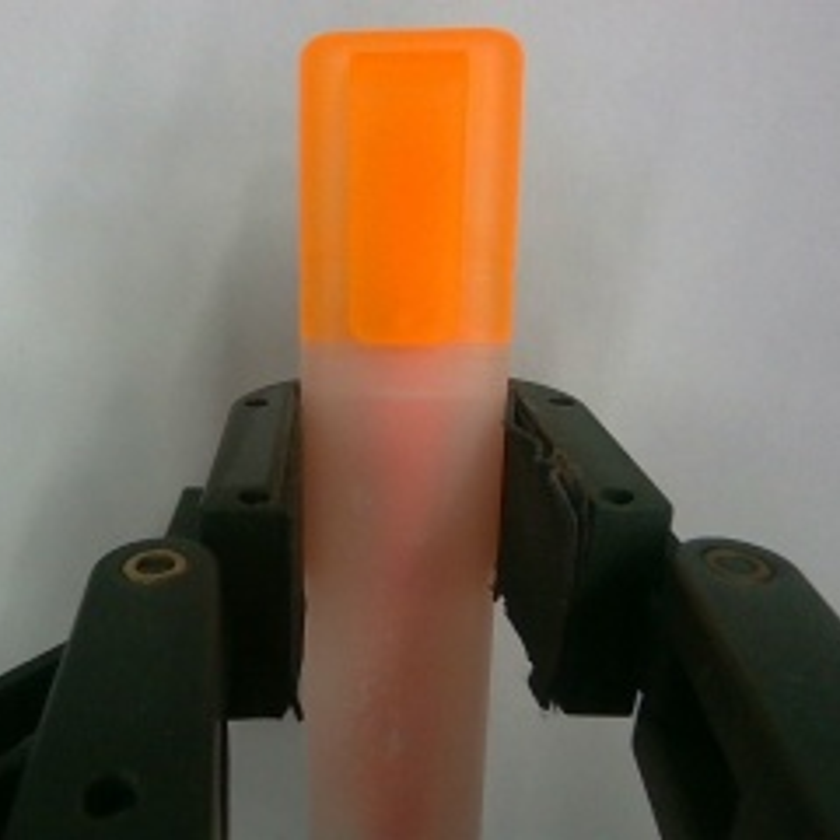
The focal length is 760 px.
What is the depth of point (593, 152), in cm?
14.7
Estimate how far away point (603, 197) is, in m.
0.15
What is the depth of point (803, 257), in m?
0.14
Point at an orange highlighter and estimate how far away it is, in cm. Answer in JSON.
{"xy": [407, 127], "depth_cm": 7.3}
